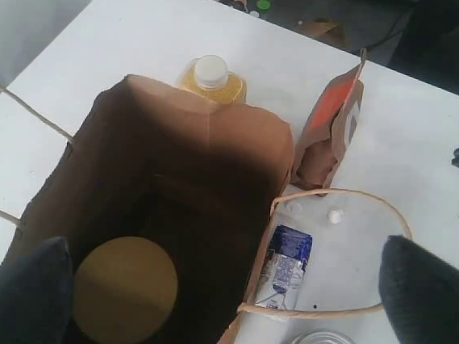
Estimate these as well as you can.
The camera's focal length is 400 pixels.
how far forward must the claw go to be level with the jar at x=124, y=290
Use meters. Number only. 0.182
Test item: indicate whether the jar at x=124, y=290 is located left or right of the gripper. left
